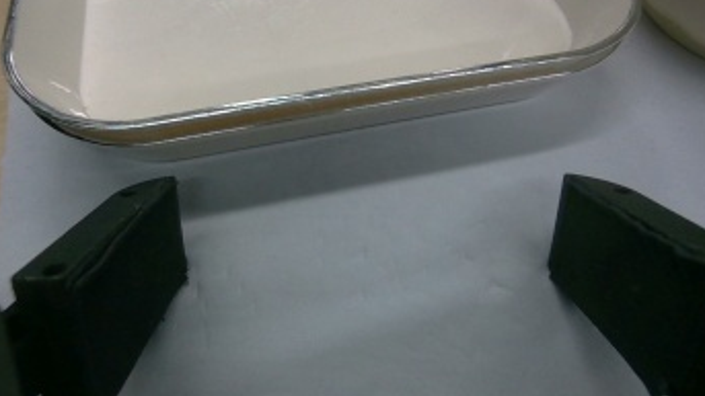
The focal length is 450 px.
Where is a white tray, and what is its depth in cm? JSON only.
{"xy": [309, 21], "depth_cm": 13.5}
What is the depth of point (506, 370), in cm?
9.1
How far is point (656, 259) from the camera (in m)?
0.066
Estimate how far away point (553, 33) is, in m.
0.135
